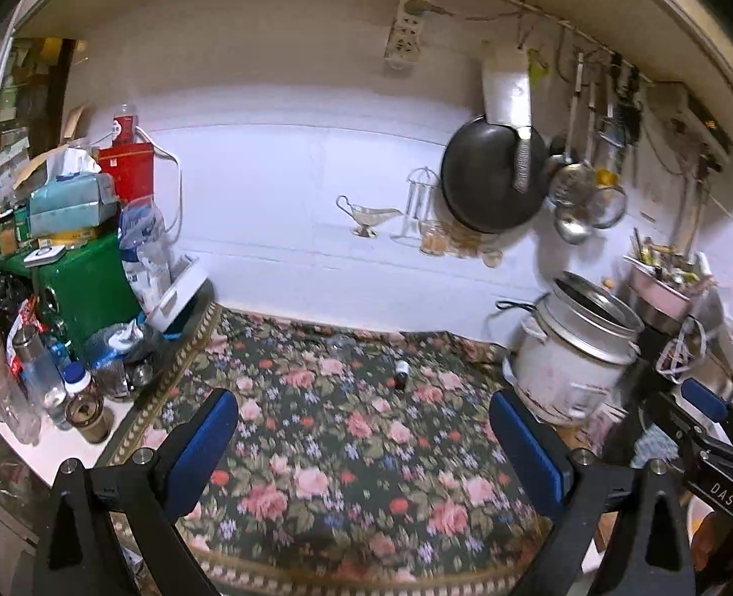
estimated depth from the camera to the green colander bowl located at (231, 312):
Not in the image.
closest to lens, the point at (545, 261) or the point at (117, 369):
The point at (117, 369).
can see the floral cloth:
Yes.
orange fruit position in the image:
Not visible.
